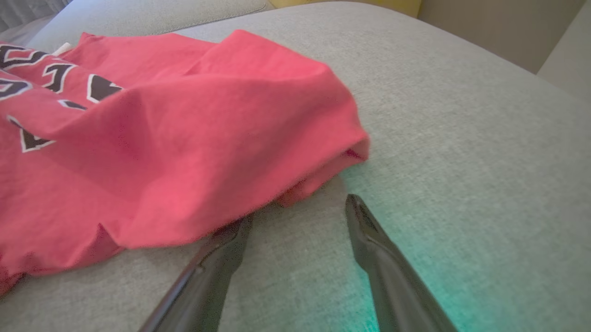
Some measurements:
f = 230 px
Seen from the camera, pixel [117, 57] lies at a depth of 196 millimeters.
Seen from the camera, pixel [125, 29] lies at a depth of 405 millimeters.
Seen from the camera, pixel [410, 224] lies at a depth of 99 millimeters.
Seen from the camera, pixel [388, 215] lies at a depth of 102 millimeters.
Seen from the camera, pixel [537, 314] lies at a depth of 81 millimeters.
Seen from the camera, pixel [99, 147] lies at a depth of 98 millimeters.
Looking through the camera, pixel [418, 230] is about 98 millimeters away.
